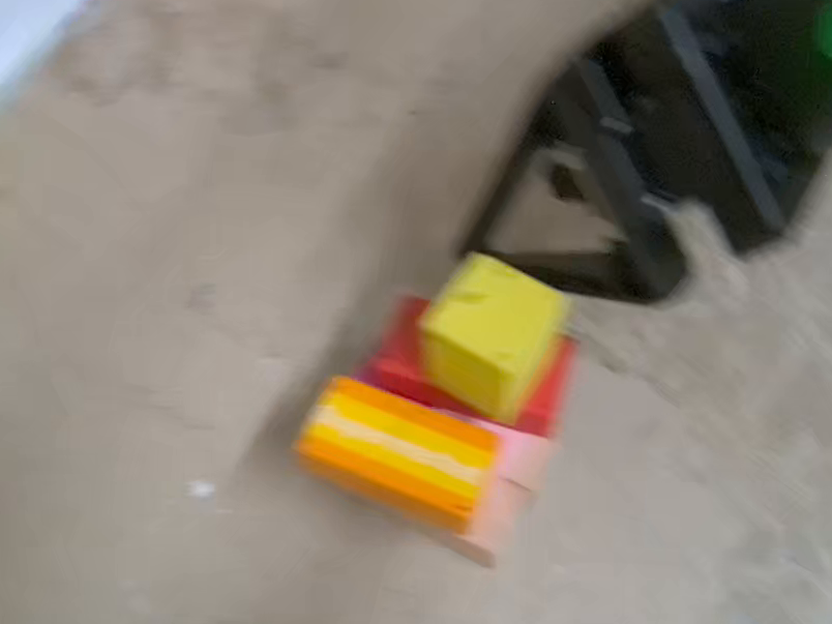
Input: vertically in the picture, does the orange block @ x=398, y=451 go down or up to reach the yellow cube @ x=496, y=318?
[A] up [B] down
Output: [A]
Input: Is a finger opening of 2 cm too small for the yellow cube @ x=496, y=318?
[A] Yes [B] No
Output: [A]
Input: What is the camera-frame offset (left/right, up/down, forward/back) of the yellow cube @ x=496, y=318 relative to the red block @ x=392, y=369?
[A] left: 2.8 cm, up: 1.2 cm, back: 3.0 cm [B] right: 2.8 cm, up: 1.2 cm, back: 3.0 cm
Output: [B]
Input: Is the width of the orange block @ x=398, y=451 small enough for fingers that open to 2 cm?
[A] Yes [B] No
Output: [B]
